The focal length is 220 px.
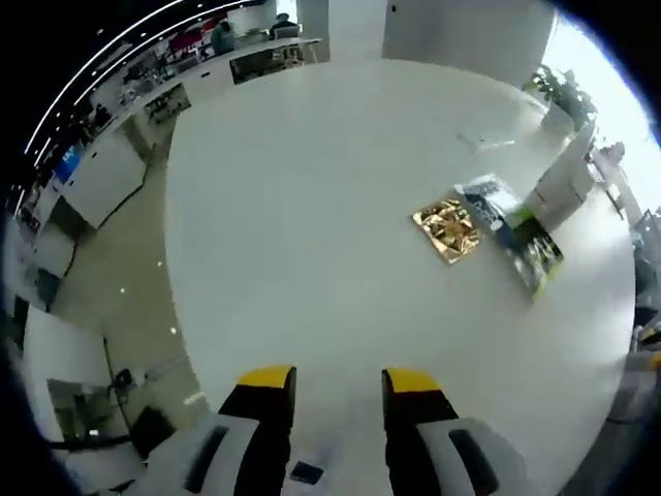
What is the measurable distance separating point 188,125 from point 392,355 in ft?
1.888

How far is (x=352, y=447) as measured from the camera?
0.130m

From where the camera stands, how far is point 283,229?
0.658 feet

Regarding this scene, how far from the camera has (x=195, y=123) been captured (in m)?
0.320

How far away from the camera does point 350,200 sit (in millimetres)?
211

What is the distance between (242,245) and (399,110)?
331mm

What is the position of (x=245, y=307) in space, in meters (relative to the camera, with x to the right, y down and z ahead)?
(-0.082, 0.032, 0.173)

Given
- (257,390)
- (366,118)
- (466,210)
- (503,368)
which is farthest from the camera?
(366,118)

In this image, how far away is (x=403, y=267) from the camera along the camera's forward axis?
0.604 ft

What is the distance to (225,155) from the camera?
25.4 centimetres

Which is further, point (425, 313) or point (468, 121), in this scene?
point (468, 121)

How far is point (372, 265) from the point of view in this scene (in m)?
0.185

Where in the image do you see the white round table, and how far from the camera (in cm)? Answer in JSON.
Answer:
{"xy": [310, 196], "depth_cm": 21.5}

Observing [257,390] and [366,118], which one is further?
[366,118]

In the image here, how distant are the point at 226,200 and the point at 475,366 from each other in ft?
0.999

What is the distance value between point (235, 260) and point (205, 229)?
64 mm

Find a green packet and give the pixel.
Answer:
[538, 254]

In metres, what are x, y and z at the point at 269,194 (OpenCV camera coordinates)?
(-0.078, -0.081, 0.218)

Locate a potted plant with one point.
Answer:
(563, 98)

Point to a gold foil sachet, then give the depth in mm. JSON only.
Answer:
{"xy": [447, 229], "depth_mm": 196}

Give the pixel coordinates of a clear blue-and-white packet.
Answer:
(488, 196)

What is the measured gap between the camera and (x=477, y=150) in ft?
0.832
